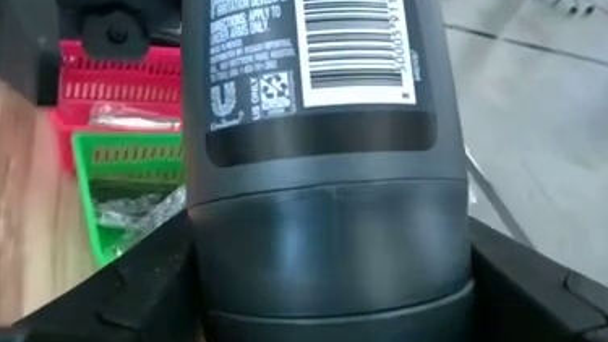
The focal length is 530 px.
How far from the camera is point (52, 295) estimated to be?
0.330 meters

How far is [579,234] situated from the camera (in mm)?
2385

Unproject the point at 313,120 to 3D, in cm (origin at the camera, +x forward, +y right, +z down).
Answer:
(7.1, 0.1, -0.7)

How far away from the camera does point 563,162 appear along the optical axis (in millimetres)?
2838

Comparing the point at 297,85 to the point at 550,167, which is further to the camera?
the point at 550,167

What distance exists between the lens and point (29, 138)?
410 millimetres

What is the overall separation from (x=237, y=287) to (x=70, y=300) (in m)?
0.022

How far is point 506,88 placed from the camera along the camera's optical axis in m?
3.288

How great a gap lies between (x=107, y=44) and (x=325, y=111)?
126 millimetres

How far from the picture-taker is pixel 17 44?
9.4 centimetres

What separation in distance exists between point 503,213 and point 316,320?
92.80 inches

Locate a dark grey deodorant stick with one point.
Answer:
(310, 83)

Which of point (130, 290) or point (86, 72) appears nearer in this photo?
point (130, 290)

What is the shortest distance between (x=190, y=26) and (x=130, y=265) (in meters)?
0.038

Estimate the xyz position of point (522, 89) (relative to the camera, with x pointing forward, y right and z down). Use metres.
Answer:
(3.367, 1.373, -0.516)

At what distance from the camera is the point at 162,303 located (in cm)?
6.8

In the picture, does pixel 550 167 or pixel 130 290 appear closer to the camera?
pixel 130 290

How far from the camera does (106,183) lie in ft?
1.287
